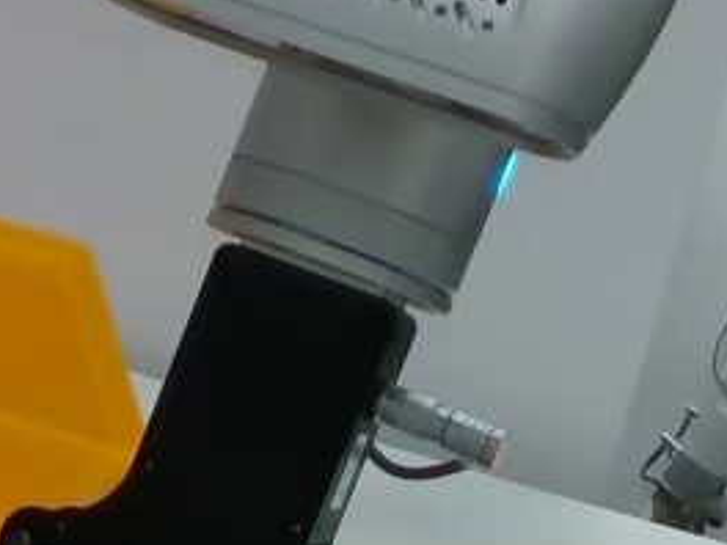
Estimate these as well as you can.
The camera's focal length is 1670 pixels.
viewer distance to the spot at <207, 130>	33.8 inches
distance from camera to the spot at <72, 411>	20.6 inches
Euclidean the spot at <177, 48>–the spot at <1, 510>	14.9 inches
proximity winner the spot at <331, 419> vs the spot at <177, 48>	the spot at <331, 419>
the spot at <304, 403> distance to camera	12.3 inches
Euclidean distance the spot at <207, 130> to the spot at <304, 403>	22.0 inches
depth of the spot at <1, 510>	20.7 inches
